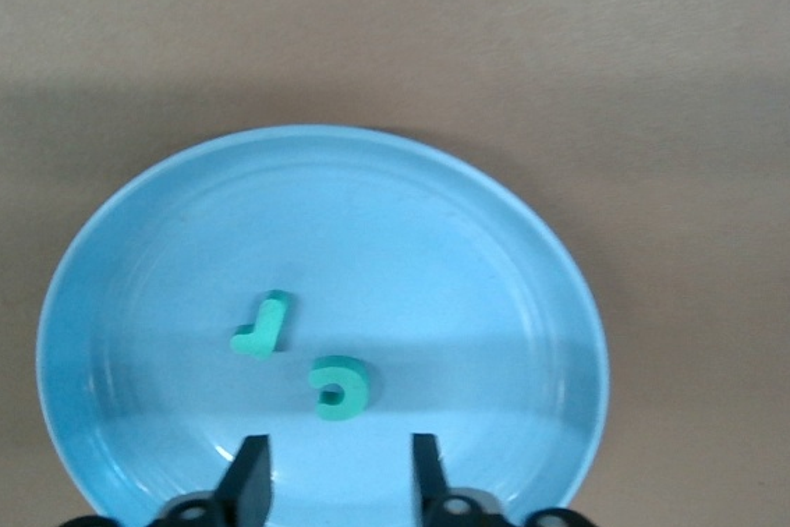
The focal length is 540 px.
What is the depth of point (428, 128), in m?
0.180
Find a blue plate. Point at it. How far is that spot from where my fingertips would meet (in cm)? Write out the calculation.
Where the fingertips would meet: at (341, 465), depth ≈ 16.4 cm
Blue plate: at (482, 243), depth ≈ 18.5 cm
Forward = object depth - fingertip depth = 18.5 - 16.4 = 2.1 cm
Right of the fingertips ≈ 4.7 cm
Down from the fingertips ≈ -6.8 cm
Straight-line distance = √(forward² + right² + down²) = √(2.1² + 4.7² + (-6.8)²) = 8.5 cm
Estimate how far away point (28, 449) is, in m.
0.229
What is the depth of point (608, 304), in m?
0.202
